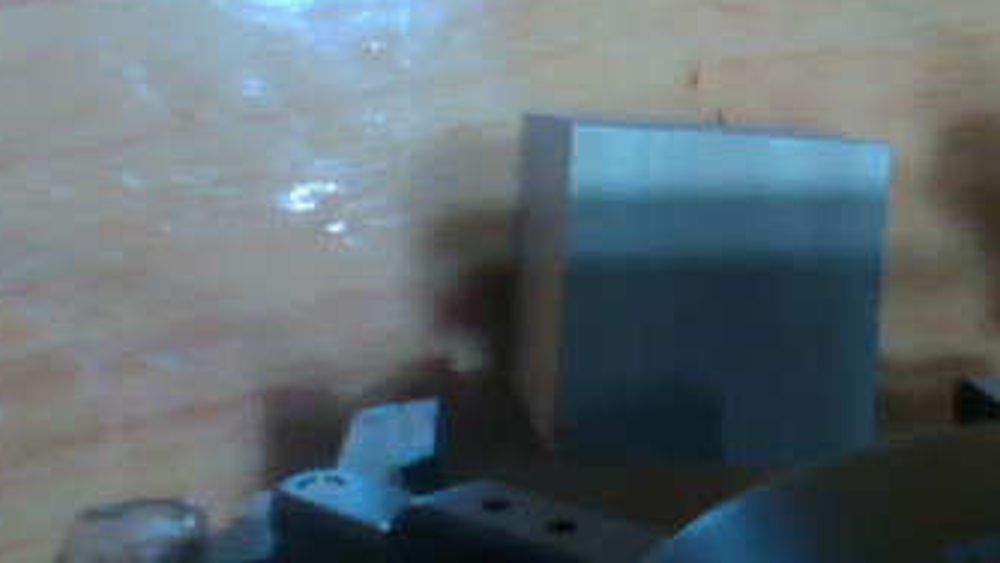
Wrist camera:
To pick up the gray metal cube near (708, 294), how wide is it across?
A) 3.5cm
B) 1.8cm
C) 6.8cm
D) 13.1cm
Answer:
C)
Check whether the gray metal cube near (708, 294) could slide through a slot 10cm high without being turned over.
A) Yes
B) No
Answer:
A)
